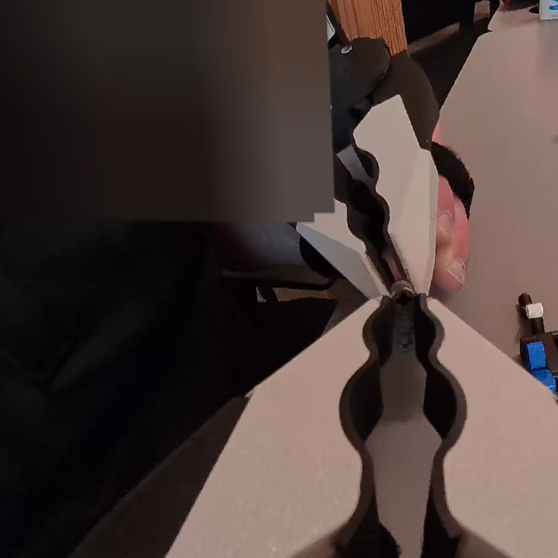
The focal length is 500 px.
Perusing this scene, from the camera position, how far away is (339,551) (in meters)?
0.064

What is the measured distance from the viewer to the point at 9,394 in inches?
9.13

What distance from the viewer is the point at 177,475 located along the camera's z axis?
0.265 feet

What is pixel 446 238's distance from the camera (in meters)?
0.218

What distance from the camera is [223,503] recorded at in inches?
2.89

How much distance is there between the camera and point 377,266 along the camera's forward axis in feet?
0.575

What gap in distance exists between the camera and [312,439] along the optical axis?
0.082m
